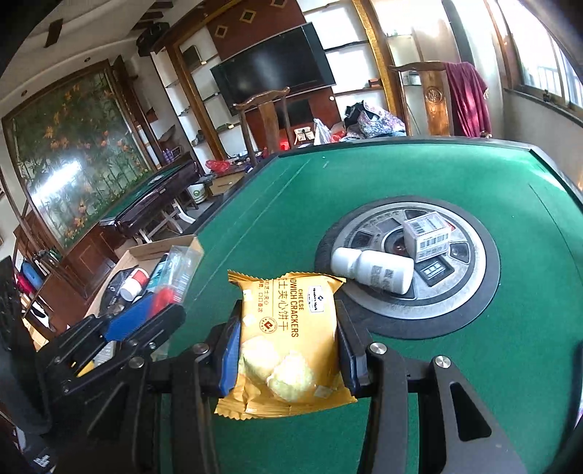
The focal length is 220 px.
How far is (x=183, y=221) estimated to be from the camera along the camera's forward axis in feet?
8.214

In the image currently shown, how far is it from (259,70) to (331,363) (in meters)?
2.468

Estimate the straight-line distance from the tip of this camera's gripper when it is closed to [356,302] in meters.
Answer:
0.109

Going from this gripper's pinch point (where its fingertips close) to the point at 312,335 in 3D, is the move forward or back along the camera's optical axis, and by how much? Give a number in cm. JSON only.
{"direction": "back", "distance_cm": 3.4}

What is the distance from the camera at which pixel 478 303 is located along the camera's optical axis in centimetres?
15.6

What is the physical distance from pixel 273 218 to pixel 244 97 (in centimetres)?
227.4

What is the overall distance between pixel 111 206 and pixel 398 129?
3363 millimetres

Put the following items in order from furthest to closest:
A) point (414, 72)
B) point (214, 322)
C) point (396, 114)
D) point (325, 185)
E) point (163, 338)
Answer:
point (396, 114), point (414, 72), point (325, 185), point (214, 322), point (163, 338)

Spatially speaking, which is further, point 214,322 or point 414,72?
point 414,72

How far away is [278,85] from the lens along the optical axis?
5.922ft

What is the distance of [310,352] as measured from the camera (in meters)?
0.091

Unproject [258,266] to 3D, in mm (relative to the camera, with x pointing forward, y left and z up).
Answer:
(312, 43, -26)

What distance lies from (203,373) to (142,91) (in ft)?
12.746

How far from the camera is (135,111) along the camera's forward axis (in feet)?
7.639

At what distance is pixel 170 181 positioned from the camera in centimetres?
156.1

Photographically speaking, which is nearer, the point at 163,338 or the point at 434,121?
the point at 163,338

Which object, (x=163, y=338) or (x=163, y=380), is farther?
(x=163, y=338)

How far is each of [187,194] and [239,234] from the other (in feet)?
9.147

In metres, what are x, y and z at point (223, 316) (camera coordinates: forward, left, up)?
(0.260, 0.080, -0.084)

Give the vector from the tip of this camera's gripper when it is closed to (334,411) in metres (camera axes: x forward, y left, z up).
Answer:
(0.014, -0.035, -0.094)

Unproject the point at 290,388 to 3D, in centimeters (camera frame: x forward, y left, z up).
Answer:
(8.4, -0.1, -6.0)

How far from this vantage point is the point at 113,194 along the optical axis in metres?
2.303

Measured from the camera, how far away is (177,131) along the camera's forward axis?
266.0cm

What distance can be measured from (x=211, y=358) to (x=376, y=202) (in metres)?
0.330

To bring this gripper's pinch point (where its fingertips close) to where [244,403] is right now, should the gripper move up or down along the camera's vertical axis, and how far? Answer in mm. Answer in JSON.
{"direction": "down", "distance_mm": 34}

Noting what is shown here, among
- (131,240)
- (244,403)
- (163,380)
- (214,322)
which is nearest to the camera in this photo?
(163,380)

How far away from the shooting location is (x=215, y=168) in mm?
2597
